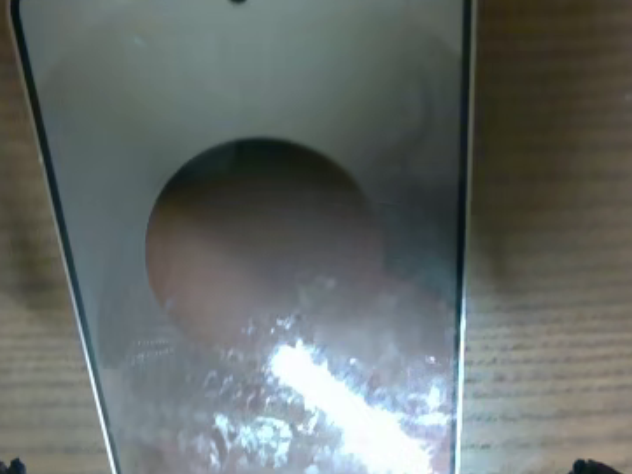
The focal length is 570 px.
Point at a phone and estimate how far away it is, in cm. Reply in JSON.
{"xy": [251, 102], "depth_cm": 9.5}
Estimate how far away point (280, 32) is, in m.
0.091
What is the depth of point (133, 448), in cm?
12.2
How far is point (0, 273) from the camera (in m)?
0.117
